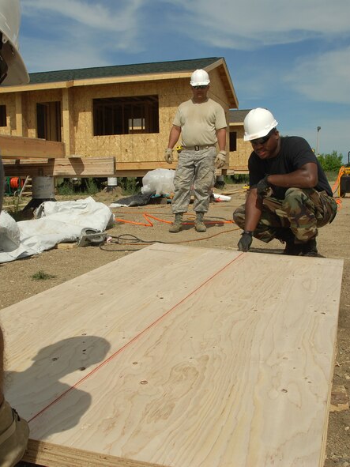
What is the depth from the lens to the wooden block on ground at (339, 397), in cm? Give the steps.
Edges: (339, 385), (339, 412)
True size parallel to the image plane ~ 11.4 cm
Apparent size = 412 - 385 = 27 px
Focal length ~ 530 px
Distance = focal length * true size / apparent size = 530 * 11.4 / 27 = 223.8 cm
